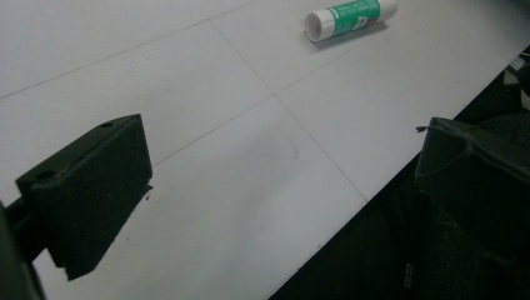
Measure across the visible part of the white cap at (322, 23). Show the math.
True span ≈ 2.6 cm
Endpoints: (305, 30), (333, 20)
Span in the image = √((333 − 305)² + (30 − 20)²) = 30 px
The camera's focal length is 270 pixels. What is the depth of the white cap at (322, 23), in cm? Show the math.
Distance = focal length × true span ÷ span in the image = 270 × 2.6 ÷ 30 = 23.4 cm
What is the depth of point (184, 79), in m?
0.207
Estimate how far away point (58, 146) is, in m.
0.169
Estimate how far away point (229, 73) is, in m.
0.218
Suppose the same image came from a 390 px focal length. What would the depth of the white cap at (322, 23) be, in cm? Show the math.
Distance = focal length × true span ÷ span in the image = 390 × 2.6 ÷ 30 = 33.8 cm
